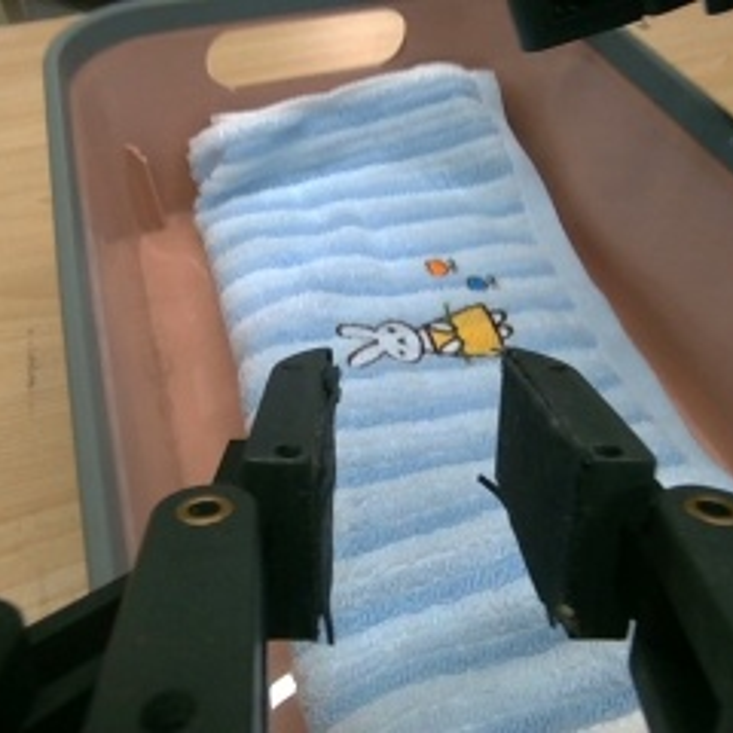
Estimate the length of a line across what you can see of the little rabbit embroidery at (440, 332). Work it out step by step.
Actual size ≈ 5.5 cm
Edges: (362, 339), (511, 327)
Apparent size = √((511 − 362)² + (339 − 327)²) = 149 px
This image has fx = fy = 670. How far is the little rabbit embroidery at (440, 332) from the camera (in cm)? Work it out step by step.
Distance from the camera = focal length × actual size ÷ apparent size = 670 × 5.5 ÷ 149 = 24.7 cm
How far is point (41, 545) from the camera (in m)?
0.20
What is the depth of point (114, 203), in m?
0.24
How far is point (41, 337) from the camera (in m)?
0.26
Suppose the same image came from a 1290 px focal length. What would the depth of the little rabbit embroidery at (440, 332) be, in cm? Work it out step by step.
Distance from the camera = focal length × actual size ÷ apparent size = 1290 × 5.5 ÷ 149 = 47.6 cm
